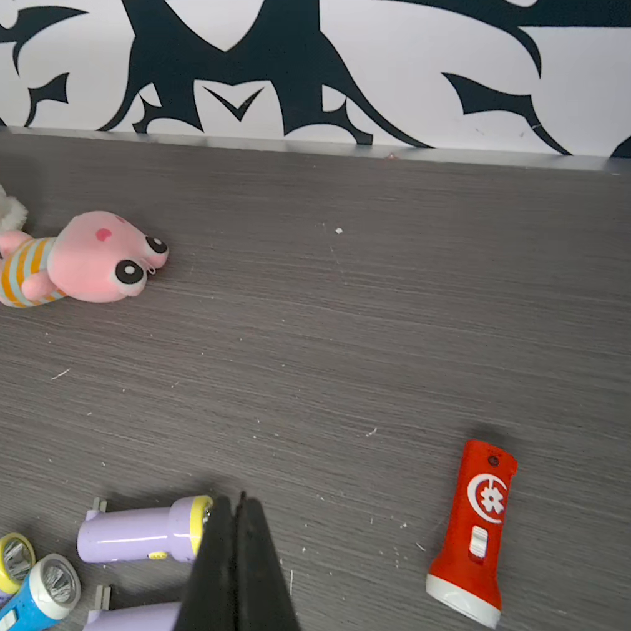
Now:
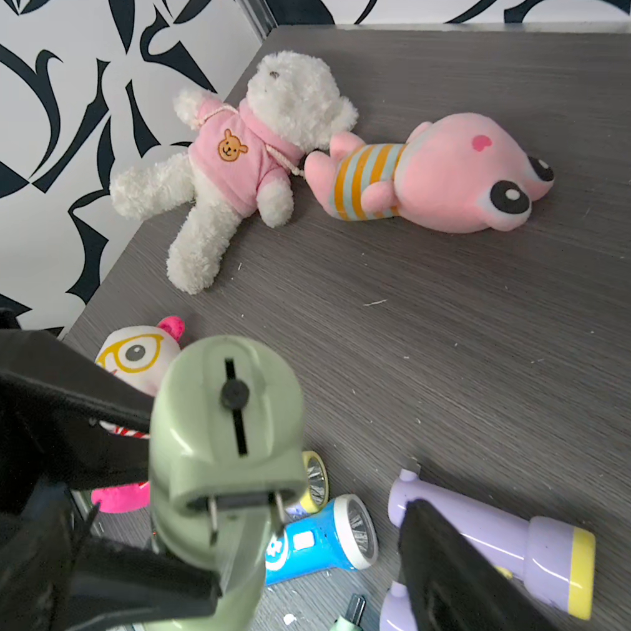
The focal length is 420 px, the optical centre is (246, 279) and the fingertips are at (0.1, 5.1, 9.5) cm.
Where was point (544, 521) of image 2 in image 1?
[180, 501]
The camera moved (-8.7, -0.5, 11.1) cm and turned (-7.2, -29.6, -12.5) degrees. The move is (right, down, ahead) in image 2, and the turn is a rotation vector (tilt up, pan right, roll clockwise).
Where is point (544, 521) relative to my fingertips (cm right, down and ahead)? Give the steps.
Same point in image 1: (180, 501)
Lens distortion: small
With the camera's turn undone = (180, 501) rotated by (7.2, 29.6, 12.5) degrees = (359, 447)
Shift in x = 359 - 544 = -185 px
Pixels from centre = 359 - 246 = 113 px
Depth = (focal length * move right - pixels from centre * move ahead) / shift = (420 * (-8.7) - 113 * 11.1) / (-185) = (-3654 - 1254.3) / (-185) = -4908.3 / (-185) = 26.5 cm
Right of the camera ~ 18.9 cm
Down from the camera ~ 14.3 cm
Offset = (right, down, depth) - fingertips = (18.9, 14.3, 26.5) - (0.1, 5.1, 9.5) = (18.8, 9.2, 17.0) cm
Between the fingers? no
